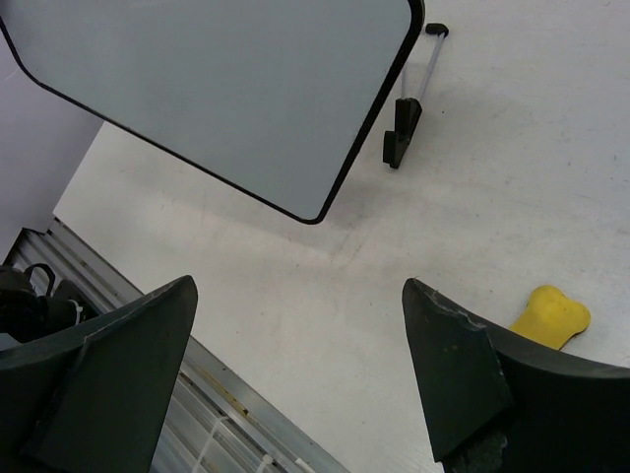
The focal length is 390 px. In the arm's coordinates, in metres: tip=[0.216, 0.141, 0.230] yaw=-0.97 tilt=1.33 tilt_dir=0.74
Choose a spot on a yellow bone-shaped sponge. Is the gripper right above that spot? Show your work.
Yellow bone-shaped sponge: at (552, 317)
Spot straight below the gripper: (433, 352)
Error right in the image ≈ 0.090 m
Error up in the image ≈ 0.017 m
Image right, in the arm's axes = (cos(yaw), sin(yaw)) = (cos(-0.97), sin(-0.97)) = (0.565, -0.825)
Image up, in the arm's axes = (-sin(yaw), cos(yaw)) = (0.825, 0.565)
Move = error right * image right + error up * image up = 0.090 * (0.565, -0.825) + 0.017 * (0.825, 0.565) = (0.065, -0.065) m
New position = tip + move = (0.216, 0.141) + (0.065, -0.065) = (0.281, 0.076) m
Distance to move = sqrt(0.065^2 + (-0.065)^2) = 0.092 m
Lined up (within 0.02 m)? 0.092 >= 0.02, so no
